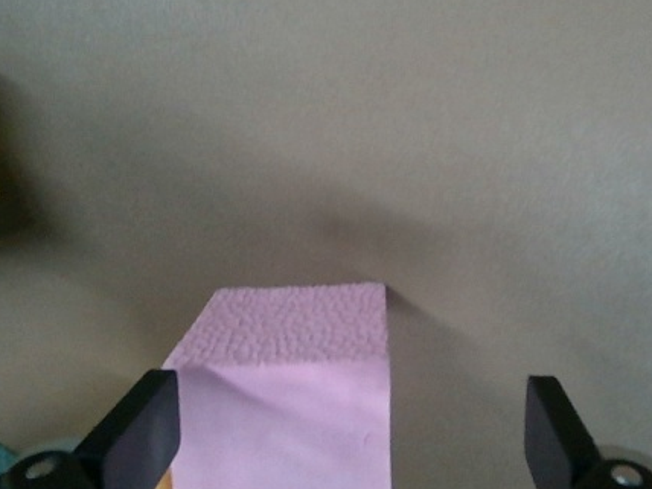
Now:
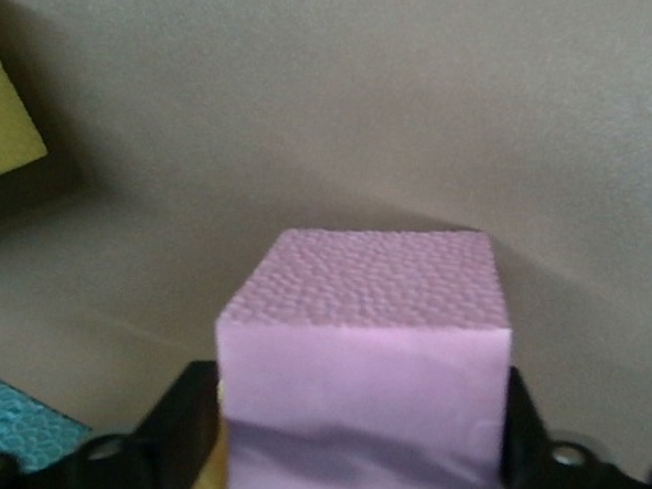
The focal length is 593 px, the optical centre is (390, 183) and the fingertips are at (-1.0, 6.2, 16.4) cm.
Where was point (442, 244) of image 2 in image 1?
[347, 295]
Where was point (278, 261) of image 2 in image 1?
[211, 316]
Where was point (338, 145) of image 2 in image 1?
[258, 208]
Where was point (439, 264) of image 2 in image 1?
[342, 311]
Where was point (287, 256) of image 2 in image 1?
[218, 312]
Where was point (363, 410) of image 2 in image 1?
[276, 429]
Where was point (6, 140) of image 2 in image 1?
out of view
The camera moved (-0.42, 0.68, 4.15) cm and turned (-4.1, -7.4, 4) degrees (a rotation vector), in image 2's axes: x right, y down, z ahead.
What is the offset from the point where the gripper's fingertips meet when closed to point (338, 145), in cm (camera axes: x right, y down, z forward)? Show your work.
Match in image 1: (258, 208)
Lens distortion: small
Corrected for the turn = (258, 208) rotated by (4.1, 7.4, -4) degrees = (337, 172)
Shift in y = 172 - 145 = 27 px
Pixels from centre = 172 - 183 = -11 px
Depth = (focal length * move down - pixels from centre * move ahead) / shift = (593 * 0.68 - (-11) * 4.15) / 27 = (403.24 - (-45.65)) / 27 = 448.89 / 27 = 16.6 cm
Right of the camera = (x - centre x) * depth / focal length = (338 - 390) * 16.6 / 593 = -1.5 cm
Down from the camera = (y - centre y) * depth / focal length = (145 - 183) * 16.6 / 593 = -1.1 cm
Offset = (right, down, depth) - fingertips = (-1.5, -1.1, 16.6) - (-1.0, 6.2, 16.4) = (-0.5, -7.3, 0.2) cm
Is that point where the fingertips would close? no
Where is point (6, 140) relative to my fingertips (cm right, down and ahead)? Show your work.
Match in image 1: out of view, so can't triangulate
Depth ~ 16.2 cm
Right of the camera = (x - centre x) * depth / focal length = (6 - 390) * 16.2 / 593 = -10.5 cm
Down from the camera = (y - centre y) * depth / focal length = (140 - 183) * 16.2 / 593 = -1.2 cm
Offset = (right, down, depth) - fingertips = (-10.5, -1.2, 16.2) - (-1.0, 6.2, 16.4) = (-9.5, -7.4, -0.2) cm
Is that point where the fingertips would close? no
